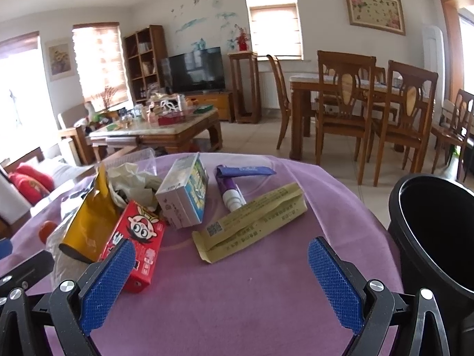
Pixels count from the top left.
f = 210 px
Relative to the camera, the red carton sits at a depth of 18.0 centimeters.
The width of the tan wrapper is 3.9 centimeters.
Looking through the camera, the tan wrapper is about 21.6 centimeters away.
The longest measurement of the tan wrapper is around 12.7 centimeters.
